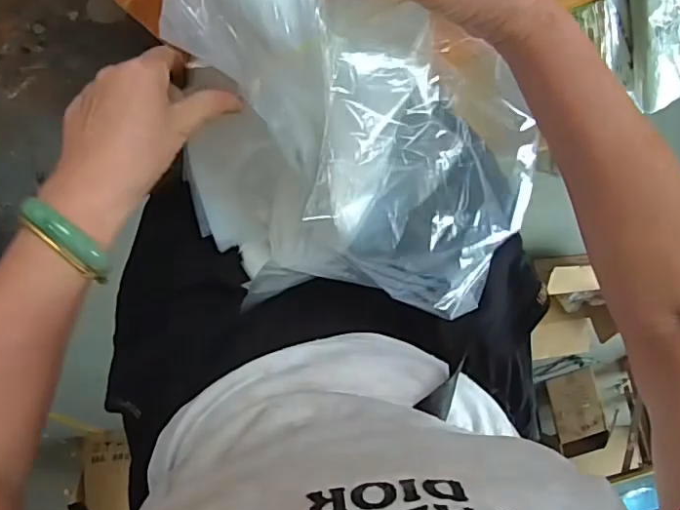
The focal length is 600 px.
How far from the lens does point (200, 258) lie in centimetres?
47.1

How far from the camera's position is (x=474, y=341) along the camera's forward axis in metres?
0.416

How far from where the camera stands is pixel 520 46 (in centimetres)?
30.0

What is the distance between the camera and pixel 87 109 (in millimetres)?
329

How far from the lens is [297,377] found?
1.195 feet

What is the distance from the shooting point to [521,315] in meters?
0.443

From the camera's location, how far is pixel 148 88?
332 mm

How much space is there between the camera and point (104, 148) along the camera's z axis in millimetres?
321
